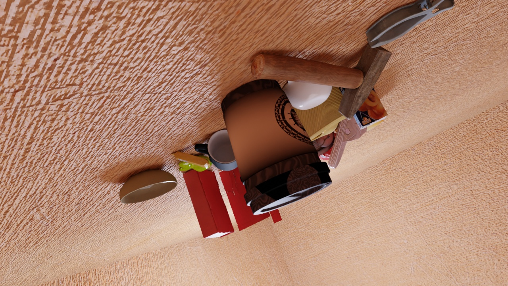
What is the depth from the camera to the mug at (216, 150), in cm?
89.9
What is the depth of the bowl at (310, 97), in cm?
78.5
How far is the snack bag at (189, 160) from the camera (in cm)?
89.5
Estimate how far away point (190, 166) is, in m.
0.971
